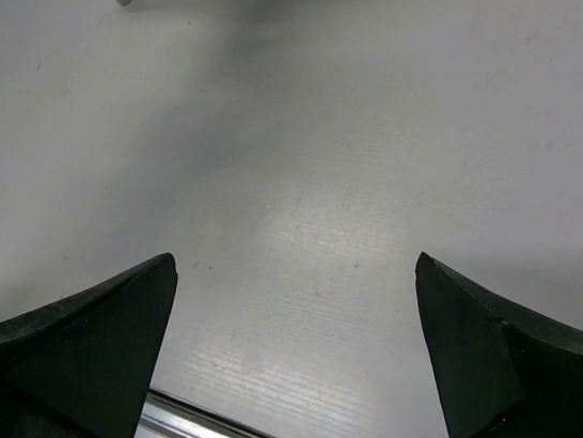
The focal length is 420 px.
> Work out how far the point at (216, 217) is from the white bench at (311, 153). I need it in centimeters.
The distance is about 10.4 cm.
> Estimate how far from the lens the white bench at (311, 153) is. I need it in centimeters.
The camera is 36.2 cm from the white bench at (311, 153).
> Please compare the point at (52, 102) and the point at (360, 99) and say which is nearer to the camera.
Pretty sure it's the point at (360, 99).
> how far away is the point at (15, 309) from the camera in this shot
I need it in centimeters.
That's 45.4 cm.
> Range to the point at (474, 141), in centimeters?
The point at (474, 141) sits about 31.0 cm away.
> Tell me whether the point at (216, 217) is closer to the camera than the point at (59, 84). (yes/no)
yes
> How long would a straight line from the point at (273, 75) to the point at (474, 141) be, in centimeters?
About 19.6 cm, straight-line.
